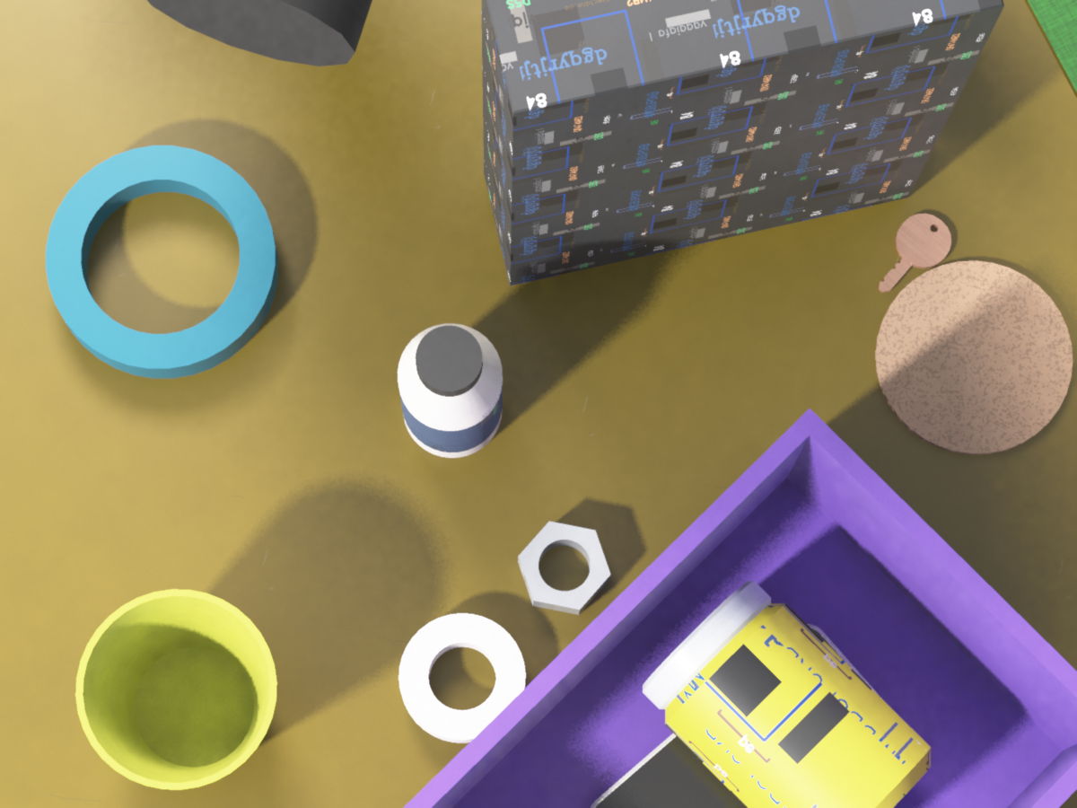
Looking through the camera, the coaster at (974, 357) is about 1.57 meters away.
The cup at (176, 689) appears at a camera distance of 1.54 meters.
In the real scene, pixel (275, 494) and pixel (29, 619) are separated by 0.13 meters, point to point.
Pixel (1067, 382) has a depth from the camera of 1.57 meters.
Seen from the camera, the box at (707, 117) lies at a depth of 1.35 meters.
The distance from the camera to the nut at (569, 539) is 1.54 meters.
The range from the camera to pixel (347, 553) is 1.55 meters.
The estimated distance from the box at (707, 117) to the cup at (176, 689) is 0.40 meters.
